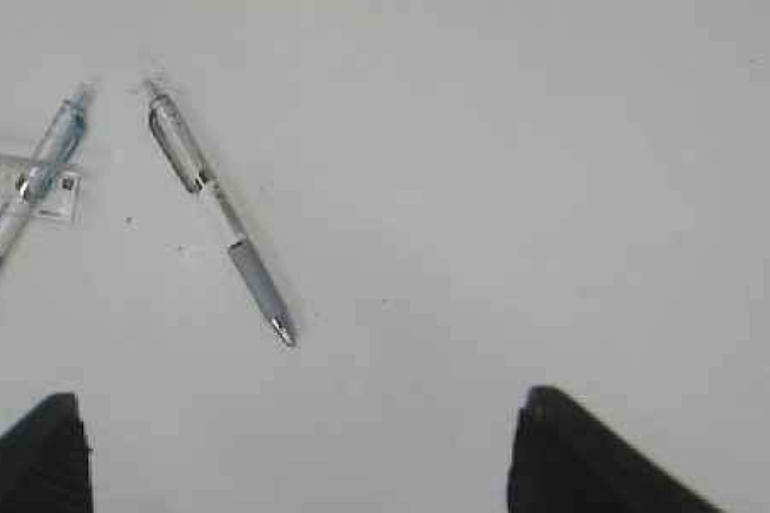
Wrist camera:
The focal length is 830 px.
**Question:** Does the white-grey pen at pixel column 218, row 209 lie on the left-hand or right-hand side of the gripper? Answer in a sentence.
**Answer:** The answer is left.

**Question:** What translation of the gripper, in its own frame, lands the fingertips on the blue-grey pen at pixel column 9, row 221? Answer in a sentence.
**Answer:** In the gripper's own frame, the offset from the fingertips to the blue-grey pen at pixel column 9, row 221 is 13.5 centimeters left, 8.8 centimeters down and 28.1 centimeters forward.

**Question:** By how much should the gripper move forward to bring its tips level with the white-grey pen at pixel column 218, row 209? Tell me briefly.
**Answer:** The white-grey pen at pixel column 218, row 209: 27.3 centimeters.

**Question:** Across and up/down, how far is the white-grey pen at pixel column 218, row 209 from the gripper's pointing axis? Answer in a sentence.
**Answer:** Move the gripper 3.3 centimeters left and 8.0 centimeters down.

